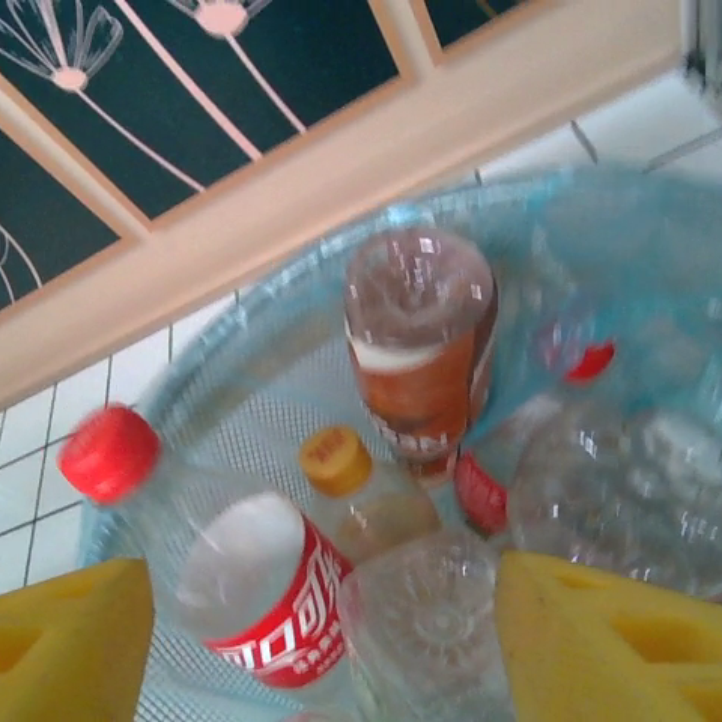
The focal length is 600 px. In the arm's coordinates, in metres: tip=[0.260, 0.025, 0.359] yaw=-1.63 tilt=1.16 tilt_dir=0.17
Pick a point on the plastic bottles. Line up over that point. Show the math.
Plastic bottles: pixel (421, 337)
Where the gripper would land: below the image
Offset right in the image ≈ 0.004 m
Offset up in the image ≈ 0.098 m
Image right, in the arm's axes = (cos(yaw), sin(yaw)) = (cos(-1.63), sin(-1.63)) = (-0.059, -0.998)
Image up, in the arm's axes = (-sin(yaw), cos(yaw)) = (0.998, -0.059)
Move = offset right × image right + offset up × image up = 0.004 × (-0.059, -0.998) + 0.098 × (0.998, -0.059) = (0.098, -0.010) m
New position = tip + move = (0.260, 0.025) + (0.098, -0.010) = (0.358, 0.015) m
Distance to move = √(0.098² + (-0.010)²) = 0.099 m
Already lined up (within 0.02 m)? 0.099 ≥ 0.02, so no
